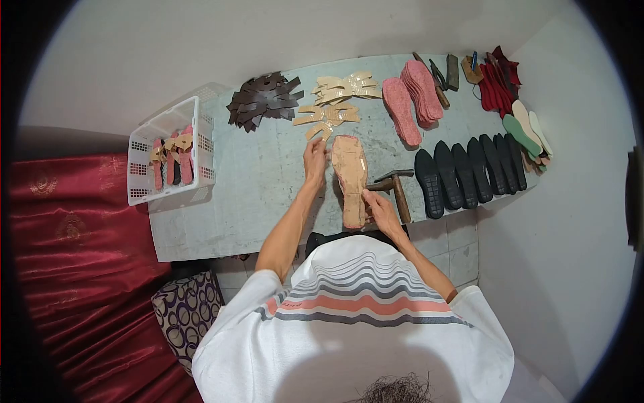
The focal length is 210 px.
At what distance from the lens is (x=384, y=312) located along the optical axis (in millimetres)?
206

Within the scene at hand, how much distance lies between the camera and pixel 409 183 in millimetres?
677

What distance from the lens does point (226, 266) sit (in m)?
1.535

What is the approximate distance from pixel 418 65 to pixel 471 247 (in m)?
1.404

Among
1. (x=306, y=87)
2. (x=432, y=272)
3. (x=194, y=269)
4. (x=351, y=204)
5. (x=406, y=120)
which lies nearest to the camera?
(x=432, y=272)

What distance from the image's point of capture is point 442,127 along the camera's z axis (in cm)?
66.9

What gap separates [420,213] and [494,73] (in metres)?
0.760

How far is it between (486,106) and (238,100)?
3.466 feet

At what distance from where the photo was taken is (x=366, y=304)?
0.221 m

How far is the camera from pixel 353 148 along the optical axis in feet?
1.624

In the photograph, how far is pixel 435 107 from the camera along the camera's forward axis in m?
0.590

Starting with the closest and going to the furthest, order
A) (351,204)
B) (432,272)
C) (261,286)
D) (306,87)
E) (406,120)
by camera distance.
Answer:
(261,286) → (432,272) → (351,204) → (406,120) → (306,87)

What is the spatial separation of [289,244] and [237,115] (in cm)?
55.7

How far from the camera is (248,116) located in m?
0.694

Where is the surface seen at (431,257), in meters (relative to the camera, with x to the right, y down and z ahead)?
(0.805, 0.452, 1.406)

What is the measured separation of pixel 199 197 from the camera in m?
0.736

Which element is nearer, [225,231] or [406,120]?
[406,120]

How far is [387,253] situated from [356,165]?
22.3 centimetres

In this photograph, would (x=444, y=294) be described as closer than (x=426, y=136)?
Yes

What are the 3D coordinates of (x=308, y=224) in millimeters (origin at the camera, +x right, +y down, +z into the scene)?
(-63, 87, 698)

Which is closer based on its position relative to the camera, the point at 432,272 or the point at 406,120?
the point at 432,272

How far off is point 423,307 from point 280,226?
1.096 ft

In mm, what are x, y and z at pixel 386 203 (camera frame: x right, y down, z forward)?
(148, 12, 504)
